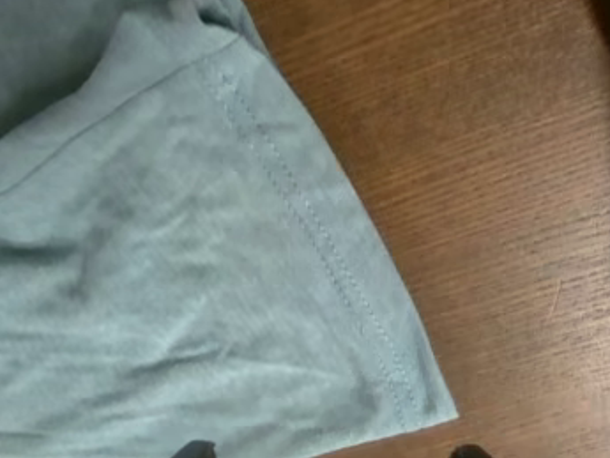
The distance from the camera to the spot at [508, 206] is 0.190 metres.
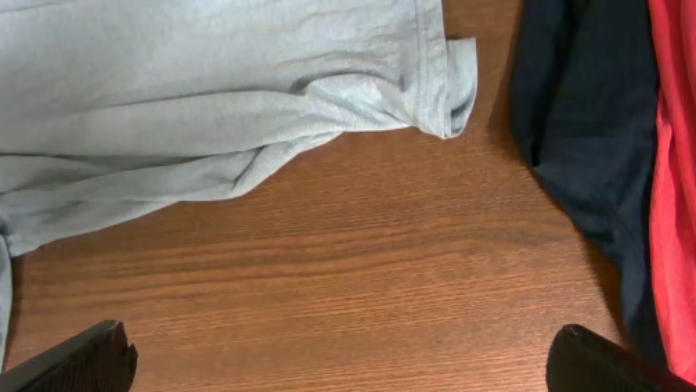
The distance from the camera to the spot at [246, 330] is 0.314 metres.
